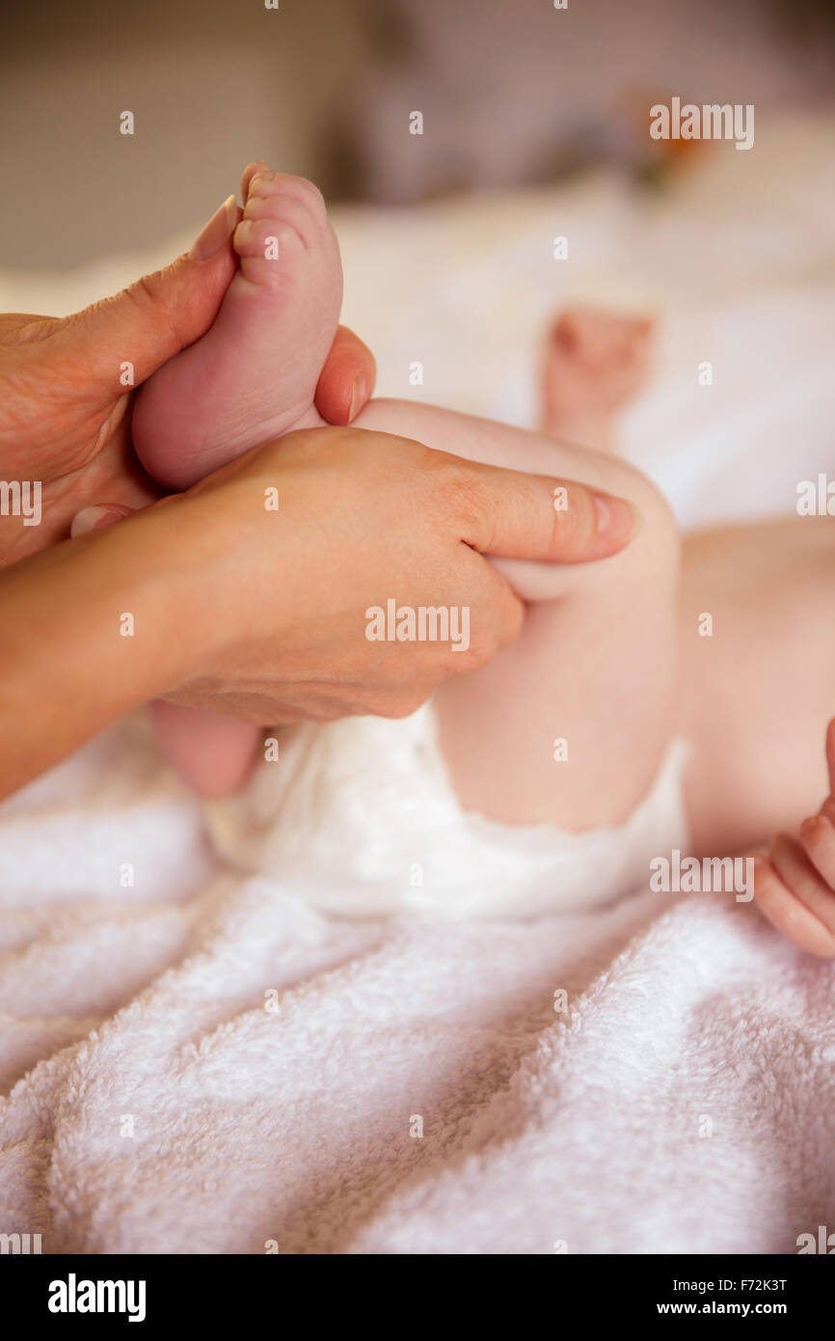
The camera is separated from the white diaper by 44 cm.
